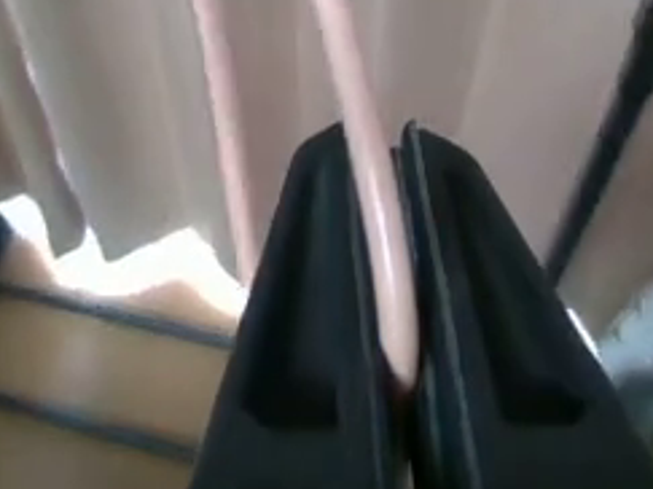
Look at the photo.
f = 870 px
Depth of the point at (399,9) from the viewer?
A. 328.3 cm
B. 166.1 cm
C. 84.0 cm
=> C.
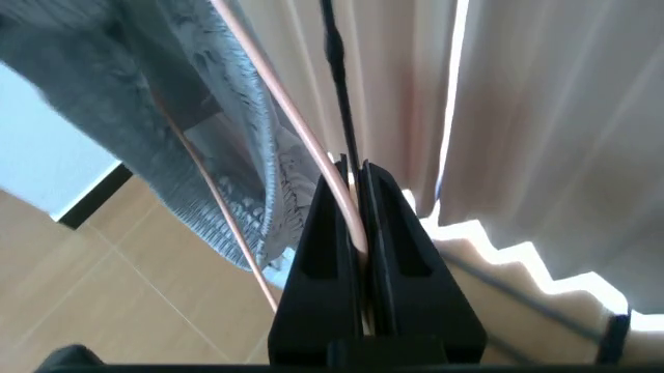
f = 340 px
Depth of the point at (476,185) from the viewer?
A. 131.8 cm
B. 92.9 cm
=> B.
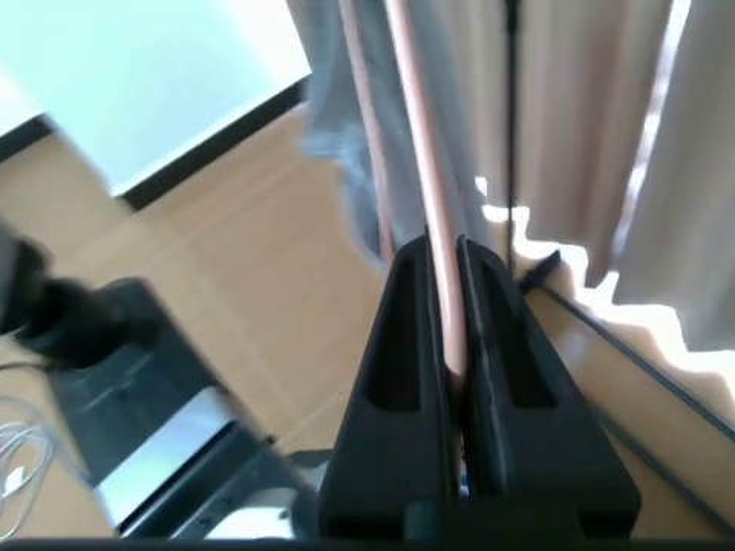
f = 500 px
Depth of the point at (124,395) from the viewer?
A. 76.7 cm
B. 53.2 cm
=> B.
